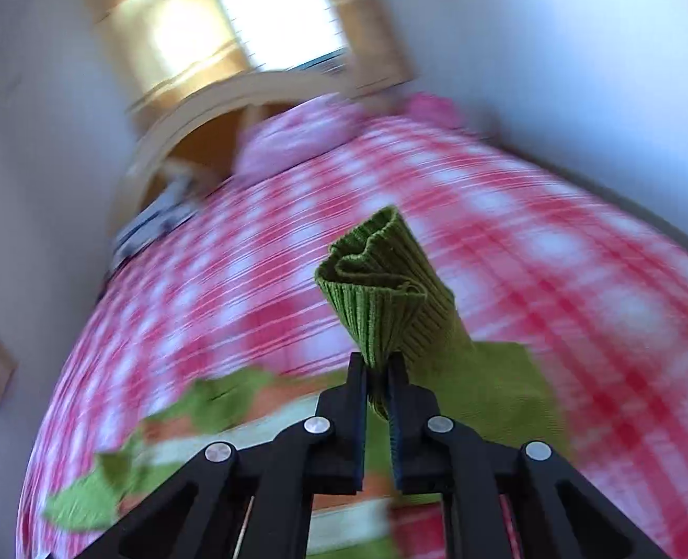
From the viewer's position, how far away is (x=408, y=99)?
1.60 metres

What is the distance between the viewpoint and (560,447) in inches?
8.14

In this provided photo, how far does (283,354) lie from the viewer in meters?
0.46

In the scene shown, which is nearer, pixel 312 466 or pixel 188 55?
pixel 312 466

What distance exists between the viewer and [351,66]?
4.616 feet

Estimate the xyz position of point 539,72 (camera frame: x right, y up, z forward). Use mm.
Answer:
(914, 1001, 1087)

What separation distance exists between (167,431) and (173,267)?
0.68 meters

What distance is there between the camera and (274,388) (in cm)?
40.0

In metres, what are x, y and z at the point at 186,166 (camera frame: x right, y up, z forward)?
(-0.889, 0.620, 1.560)

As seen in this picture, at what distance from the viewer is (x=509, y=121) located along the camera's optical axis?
61.34 inches

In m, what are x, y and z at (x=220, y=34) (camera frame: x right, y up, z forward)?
(-0.694, 1.290, 1.250)

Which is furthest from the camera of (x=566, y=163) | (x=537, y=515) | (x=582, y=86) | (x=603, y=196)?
(x=566, y=163)

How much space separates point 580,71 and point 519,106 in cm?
55.6

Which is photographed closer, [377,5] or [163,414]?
[163,414]

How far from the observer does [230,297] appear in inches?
25.46

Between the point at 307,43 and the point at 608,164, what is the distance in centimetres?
166.2

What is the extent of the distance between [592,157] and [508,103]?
25.31 inches

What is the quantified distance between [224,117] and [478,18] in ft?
4.95

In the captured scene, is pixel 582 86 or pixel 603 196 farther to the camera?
pixel 603 196

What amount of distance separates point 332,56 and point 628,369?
1.87m

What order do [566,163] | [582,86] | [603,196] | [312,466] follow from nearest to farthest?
[312,466] < [582,86] < [603,196] < [566,163]

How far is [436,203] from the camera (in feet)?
1.98

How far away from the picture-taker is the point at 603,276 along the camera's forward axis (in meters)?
0.32
